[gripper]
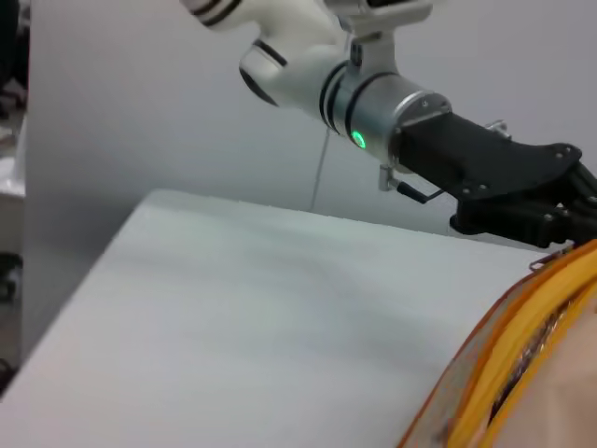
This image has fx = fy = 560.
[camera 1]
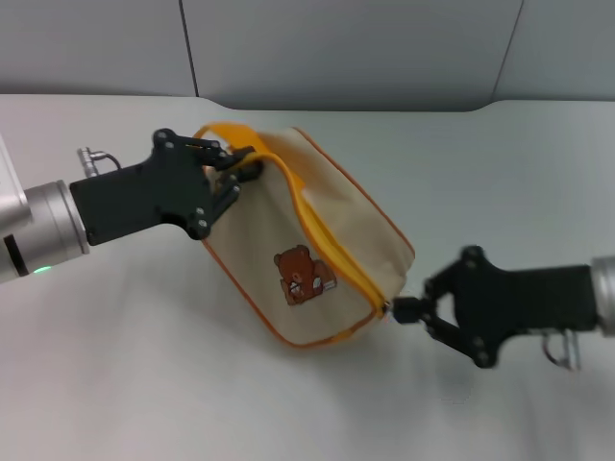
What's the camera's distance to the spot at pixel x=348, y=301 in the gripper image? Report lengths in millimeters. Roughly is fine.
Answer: 583 millimeters
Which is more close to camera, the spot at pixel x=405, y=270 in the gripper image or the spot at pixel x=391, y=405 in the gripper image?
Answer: The spot at pixel x=391, y=405 in the gripper image
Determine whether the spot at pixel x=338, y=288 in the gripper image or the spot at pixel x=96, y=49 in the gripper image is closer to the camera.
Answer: The spot at pixel x=338, y=288 in the gripper image
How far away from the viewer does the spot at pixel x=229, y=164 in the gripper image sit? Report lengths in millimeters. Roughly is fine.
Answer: 798 millimeters
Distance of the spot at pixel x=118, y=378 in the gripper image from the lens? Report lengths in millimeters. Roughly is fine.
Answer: 397 millimeters
